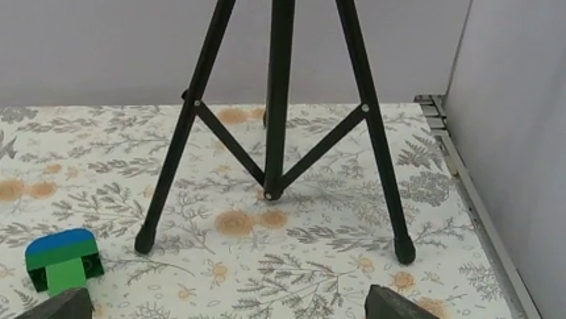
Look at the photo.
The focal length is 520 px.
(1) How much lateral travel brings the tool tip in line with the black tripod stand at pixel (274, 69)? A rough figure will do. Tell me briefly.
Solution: For the black tripod stand at pixel (274, 69): 36 millimetres right.
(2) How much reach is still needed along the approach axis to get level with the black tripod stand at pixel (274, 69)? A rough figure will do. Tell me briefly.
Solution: 311 millimetres forward.
